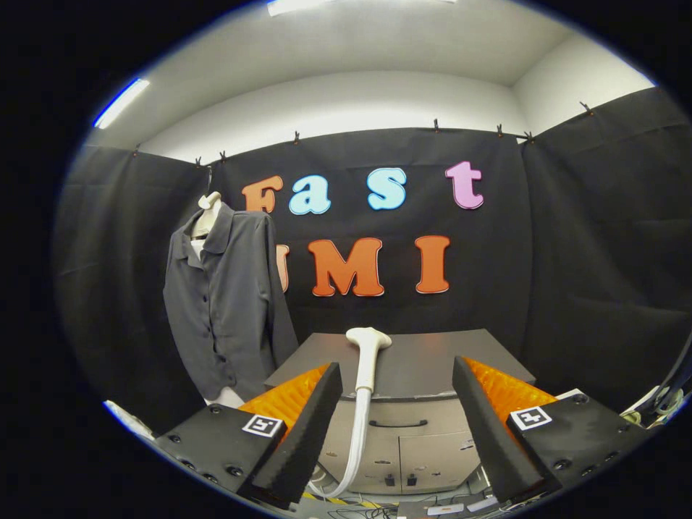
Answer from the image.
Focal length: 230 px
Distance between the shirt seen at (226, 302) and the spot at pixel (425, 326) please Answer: roughly 102.8 centimetres
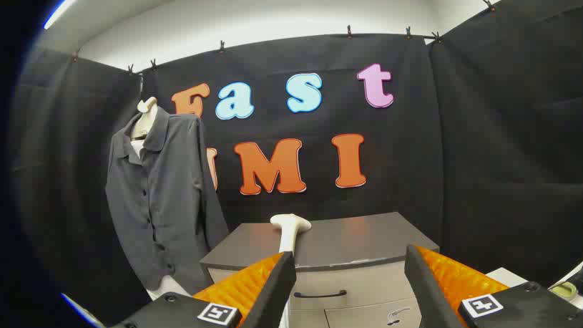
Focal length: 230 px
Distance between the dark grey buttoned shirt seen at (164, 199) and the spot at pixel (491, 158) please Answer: roughly 138.4 centimetres
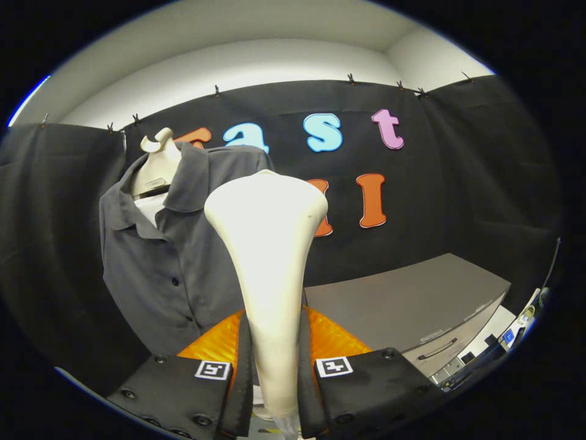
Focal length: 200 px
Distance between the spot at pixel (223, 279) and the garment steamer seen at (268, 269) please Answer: roughly 23.3 centimetres
